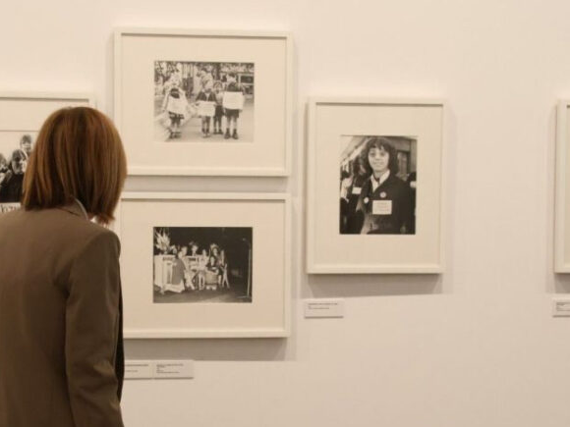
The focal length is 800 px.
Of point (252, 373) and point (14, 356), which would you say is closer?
point (14, 356)

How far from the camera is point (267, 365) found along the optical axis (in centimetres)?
368

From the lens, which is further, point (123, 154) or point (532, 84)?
point (532, 84)

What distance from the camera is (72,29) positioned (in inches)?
138

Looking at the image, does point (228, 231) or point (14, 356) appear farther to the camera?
point (228, 231)

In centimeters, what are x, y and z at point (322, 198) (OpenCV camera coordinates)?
(17, -7, 366)

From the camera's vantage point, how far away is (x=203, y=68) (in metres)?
3.54

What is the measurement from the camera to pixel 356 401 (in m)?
3.77

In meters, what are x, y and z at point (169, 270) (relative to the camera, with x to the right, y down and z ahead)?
(-0.52, 0.26, 3.56)

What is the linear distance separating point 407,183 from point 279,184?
59 cm

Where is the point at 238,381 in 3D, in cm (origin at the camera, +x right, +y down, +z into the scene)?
(-21, 77, 366)

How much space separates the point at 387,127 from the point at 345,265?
0.66 metres

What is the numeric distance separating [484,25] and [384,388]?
1755mm

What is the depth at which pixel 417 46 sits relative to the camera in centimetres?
377

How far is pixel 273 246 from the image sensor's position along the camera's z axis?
3.61 metres

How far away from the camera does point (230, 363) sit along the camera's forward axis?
3.65 metres

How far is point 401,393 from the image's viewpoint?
3806 millimetres

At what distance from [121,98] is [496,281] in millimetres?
1939

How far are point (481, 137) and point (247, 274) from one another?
1.27 metres

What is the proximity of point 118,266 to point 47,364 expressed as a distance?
337 mm

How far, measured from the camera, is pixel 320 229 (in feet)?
12.0
